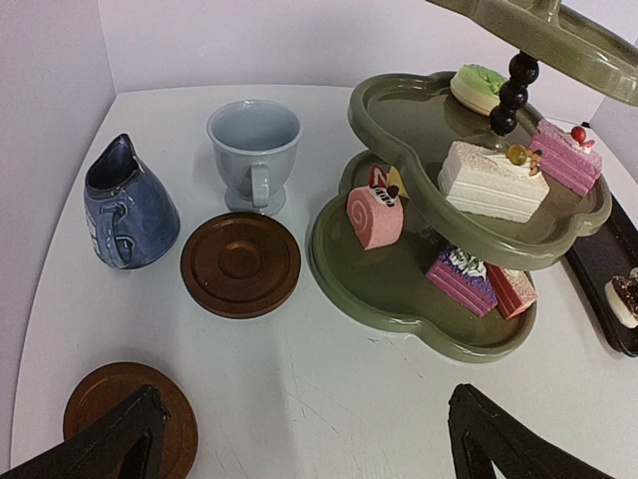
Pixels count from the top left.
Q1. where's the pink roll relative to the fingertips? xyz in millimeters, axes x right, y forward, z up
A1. [60, 211, 70]

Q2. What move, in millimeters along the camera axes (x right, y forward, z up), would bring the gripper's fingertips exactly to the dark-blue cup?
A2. [-150, 154, 75]

